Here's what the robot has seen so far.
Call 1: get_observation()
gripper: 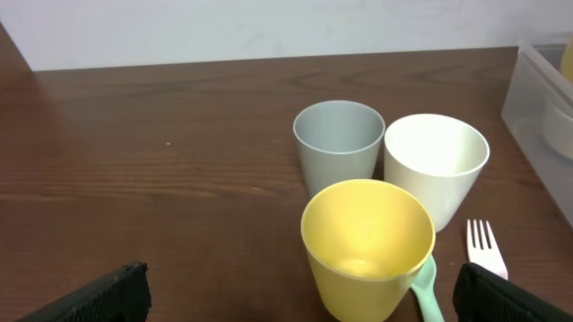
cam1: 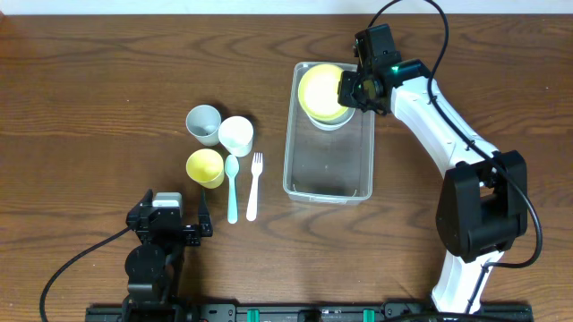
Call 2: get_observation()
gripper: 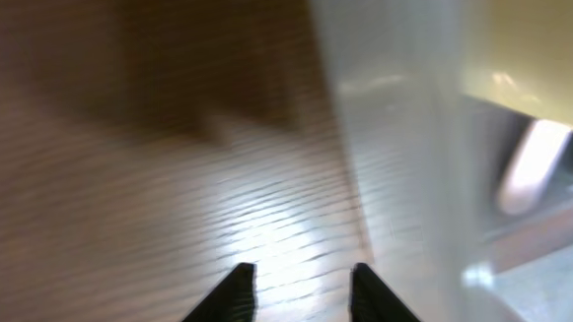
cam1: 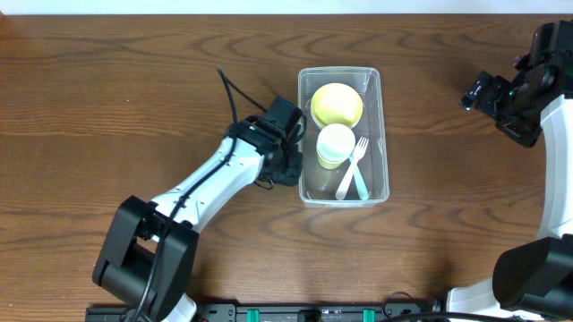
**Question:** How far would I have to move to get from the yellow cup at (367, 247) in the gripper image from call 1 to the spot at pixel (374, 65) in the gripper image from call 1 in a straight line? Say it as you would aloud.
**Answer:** thirty-eight centimetres

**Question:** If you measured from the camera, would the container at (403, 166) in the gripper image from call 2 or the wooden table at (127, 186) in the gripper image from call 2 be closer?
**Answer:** the wooden table

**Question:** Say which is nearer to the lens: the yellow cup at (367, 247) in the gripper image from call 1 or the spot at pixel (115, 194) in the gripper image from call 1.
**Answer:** the yellow cup at (367, 247) in the gripper image from call 1

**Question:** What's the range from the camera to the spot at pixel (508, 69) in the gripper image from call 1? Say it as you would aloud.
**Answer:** forty-nine centimetres

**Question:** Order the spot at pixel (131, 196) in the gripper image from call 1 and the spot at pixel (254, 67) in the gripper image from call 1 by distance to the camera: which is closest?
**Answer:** the spot at pixel (131, 196) in the gripper image from call 1

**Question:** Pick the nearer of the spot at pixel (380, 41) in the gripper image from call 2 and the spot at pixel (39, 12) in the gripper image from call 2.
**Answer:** the spot at pixel (39, 12) in the gripper image from call 2

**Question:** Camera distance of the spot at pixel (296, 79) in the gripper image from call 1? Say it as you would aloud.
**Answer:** fifty-two centimetres

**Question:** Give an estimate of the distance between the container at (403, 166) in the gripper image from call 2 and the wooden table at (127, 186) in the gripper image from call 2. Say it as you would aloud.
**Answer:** thirteen centimetres

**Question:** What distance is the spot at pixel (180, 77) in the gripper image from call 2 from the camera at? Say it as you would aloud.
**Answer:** thirteen centimetres

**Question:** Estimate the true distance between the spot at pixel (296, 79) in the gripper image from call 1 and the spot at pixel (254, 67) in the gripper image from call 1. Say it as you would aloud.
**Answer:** nine centimetres

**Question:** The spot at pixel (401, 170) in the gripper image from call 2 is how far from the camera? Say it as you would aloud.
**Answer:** sixteen centimetres

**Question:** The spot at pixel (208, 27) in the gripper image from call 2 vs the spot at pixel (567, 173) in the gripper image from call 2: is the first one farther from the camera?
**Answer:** no

